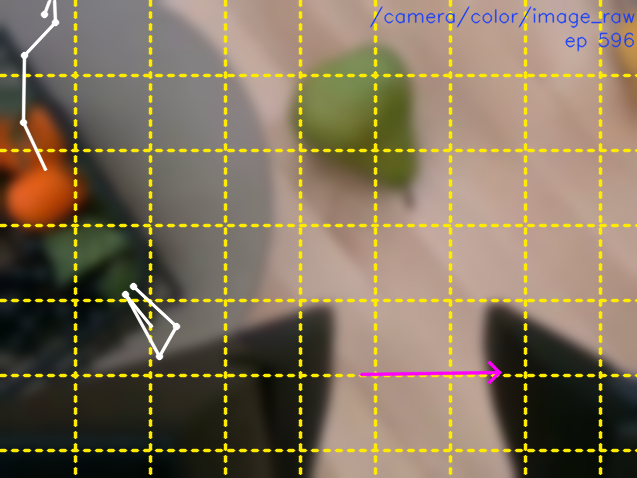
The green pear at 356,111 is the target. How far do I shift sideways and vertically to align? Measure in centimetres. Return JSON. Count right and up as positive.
{"right_cm": -1.3, "up_cm": 2.9}
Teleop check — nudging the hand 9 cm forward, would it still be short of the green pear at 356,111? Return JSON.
{"answer": true}
